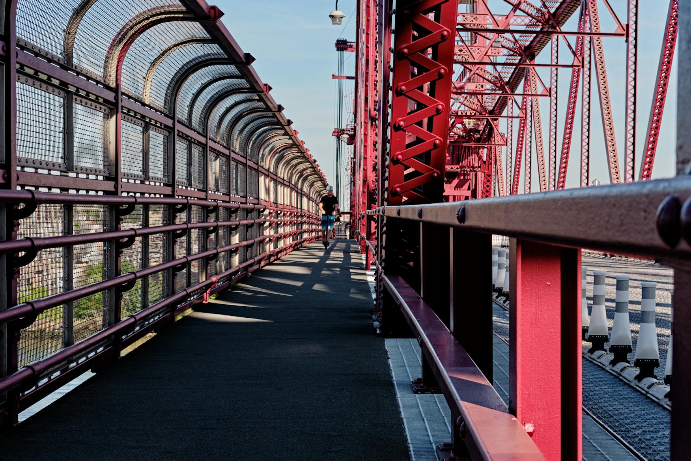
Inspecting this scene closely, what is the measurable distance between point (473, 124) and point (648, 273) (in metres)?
20.9

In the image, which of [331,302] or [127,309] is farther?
[331,302]

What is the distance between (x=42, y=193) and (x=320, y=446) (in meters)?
2.01

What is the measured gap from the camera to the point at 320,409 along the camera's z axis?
153 inches

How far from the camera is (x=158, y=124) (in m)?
6.62

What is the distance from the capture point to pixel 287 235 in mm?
19687

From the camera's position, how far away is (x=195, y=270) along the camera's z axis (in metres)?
8.05

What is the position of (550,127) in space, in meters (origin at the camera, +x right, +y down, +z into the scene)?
(8.86, -4.43, 30.08)

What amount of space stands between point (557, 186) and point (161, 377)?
25995mm

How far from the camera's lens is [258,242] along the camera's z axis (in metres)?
13.4

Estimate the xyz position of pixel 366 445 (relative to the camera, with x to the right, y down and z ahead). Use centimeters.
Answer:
(10, 101, 327)

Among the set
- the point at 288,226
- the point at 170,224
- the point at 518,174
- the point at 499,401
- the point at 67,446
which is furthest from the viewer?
the point at 518,174

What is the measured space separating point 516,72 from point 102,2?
2767 centimetres

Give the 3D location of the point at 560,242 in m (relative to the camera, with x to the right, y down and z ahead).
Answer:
(0.26, 0.01, 0.85)

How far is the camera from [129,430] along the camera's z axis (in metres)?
3.48

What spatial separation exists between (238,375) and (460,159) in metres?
34.2

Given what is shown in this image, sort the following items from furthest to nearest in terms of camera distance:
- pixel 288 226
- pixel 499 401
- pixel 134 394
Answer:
pixel 288 226 → pixel 134 394 → pixel 499 401

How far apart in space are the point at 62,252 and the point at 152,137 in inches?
91.1

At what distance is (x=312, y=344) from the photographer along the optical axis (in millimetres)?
5802

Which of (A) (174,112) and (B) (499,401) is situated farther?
(A) (174,112)

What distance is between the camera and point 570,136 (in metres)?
26.5

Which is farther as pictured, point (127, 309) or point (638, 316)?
point (638, 316)

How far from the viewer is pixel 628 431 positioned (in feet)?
11.7
